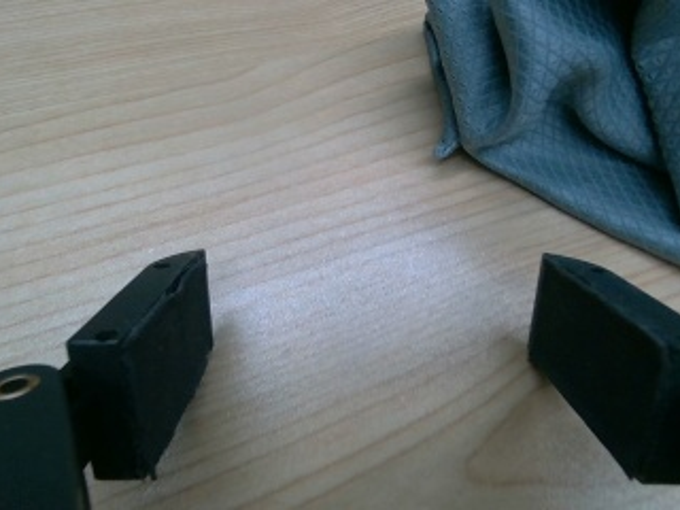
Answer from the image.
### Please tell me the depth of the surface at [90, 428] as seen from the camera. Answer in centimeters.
6.2

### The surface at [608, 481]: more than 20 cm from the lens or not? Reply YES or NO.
NO

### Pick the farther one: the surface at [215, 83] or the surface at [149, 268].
surface at [215, 83]

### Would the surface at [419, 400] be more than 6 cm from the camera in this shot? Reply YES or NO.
YES

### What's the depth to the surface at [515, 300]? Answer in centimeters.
11.0

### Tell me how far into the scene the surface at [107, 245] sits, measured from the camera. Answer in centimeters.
11.4

